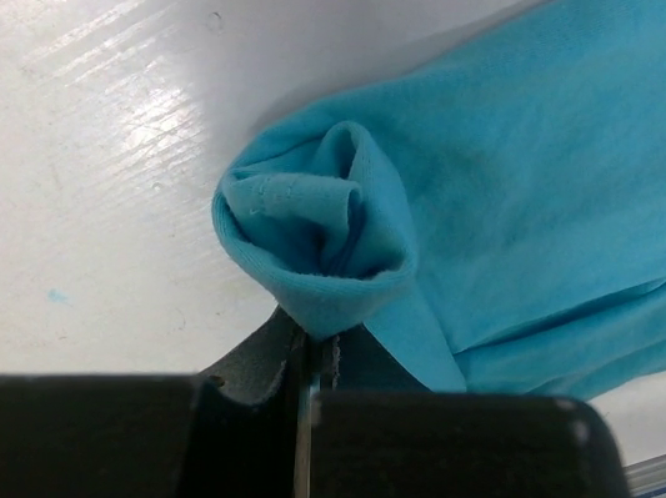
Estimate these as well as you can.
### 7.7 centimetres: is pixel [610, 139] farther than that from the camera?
Yes

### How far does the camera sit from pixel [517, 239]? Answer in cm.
Looks like 16.6 centimetres.

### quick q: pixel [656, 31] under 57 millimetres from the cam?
No

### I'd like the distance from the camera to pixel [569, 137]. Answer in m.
Around 0.140 metres.

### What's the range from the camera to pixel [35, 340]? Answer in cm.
Looks like 17.6 centimetres.

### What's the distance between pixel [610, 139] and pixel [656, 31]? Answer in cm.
Around 3.3 centimetres.

